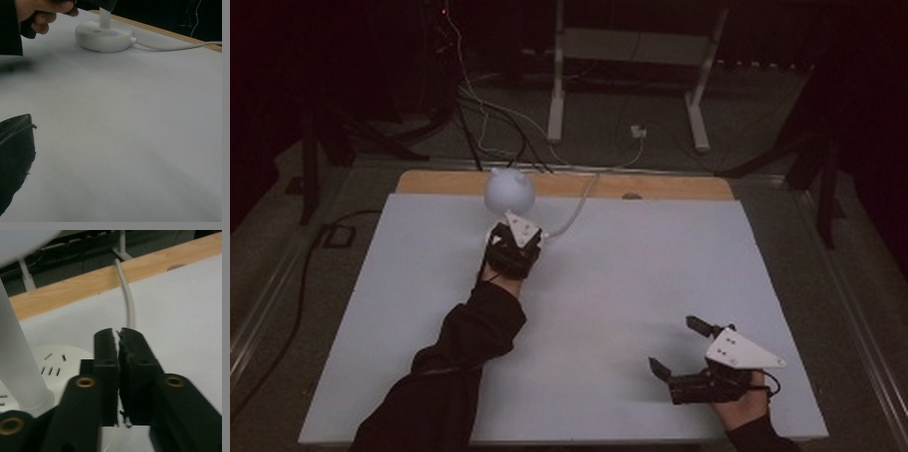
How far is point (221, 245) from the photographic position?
406 millimetres

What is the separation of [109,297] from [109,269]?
4.51 inches

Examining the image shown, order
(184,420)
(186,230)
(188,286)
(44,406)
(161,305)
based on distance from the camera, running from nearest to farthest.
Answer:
(184,420)
(44,406)
(161,305)
(188,286)
(186,230)

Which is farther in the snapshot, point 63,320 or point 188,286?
point 188,286

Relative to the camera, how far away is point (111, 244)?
5.942ft

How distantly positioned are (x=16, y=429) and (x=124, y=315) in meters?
0.211

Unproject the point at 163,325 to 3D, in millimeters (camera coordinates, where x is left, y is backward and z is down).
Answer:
(-56, -241, -17)

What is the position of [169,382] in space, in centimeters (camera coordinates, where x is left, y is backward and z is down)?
(-1.9, -7.2, 1.3)

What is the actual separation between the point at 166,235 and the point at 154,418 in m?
2.039

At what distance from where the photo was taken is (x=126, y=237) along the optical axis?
1.864m

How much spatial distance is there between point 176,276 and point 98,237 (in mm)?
1602

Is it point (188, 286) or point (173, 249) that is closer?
point (188, 286)

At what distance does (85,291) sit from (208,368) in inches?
8.01

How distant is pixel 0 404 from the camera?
0.490 ft

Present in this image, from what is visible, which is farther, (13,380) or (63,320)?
(63,320)

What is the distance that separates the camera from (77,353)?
17.8 centimetres

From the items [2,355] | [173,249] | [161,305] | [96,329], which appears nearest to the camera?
[2,355]

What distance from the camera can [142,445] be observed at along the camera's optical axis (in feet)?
0.509

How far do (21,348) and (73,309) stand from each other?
0.549 feet

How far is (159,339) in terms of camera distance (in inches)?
8.93

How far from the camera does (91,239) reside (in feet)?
5.664

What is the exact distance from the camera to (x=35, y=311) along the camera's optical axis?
30.3 centimetres

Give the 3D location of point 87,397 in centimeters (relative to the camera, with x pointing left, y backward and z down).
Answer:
(0.7, -6.4, 1.6)
